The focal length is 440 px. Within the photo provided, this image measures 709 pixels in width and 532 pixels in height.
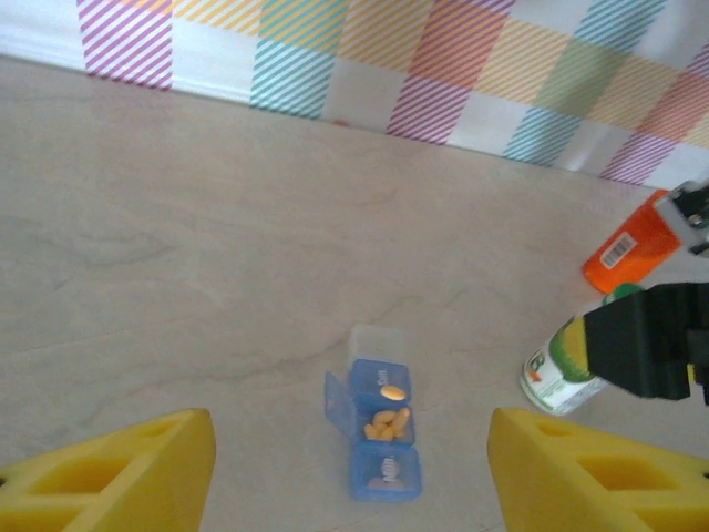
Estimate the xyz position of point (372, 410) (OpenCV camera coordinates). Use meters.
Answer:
(0.016, 0.093, 0.283)

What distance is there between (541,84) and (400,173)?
0.724ft

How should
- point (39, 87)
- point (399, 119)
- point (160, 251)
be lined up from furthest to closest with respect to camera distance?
point (399, 119)
point (39, 87)
point (160, 251)

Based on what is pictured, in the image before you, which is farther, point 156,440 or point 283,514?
point 283,514

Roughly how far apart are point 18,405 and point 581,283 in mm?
492

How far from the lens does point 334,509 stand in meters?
0.249

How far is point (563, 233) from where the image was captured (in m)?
0.524

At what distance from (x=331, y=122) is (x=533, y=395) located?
0.389m

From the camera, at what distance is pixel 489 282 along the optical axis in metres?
0.423

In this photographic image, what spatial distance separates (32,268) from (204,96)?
0.290m

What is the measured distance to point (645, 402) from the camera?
37.3 cm

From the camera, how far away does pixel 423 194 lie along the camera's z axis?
0.493 meters

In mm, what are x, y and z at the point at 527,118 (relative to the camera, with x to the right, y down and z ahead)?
(240, -199, 577)

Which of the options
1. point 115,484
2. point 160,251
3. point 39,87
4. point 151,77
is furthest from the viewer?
point 151,77

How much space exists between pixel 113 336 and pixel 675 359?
0.333m

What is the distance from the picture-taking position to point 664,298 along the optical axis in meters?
0.235

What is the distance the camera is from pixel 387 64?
505 mm

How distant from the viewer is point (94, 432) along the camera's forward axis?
0.241 metres

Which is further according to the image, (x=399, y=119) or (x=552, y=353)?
(x=399, y=119)

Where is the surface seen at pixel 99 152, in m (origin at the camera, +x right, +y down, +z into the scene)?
(-0.227, -0.105, 0.393)

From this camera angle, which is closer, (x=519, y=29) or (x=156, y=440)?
(x=156, y=440)

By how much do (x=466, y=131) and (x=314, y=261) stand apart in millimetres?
330

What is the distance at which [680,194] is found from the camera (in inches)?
10.08
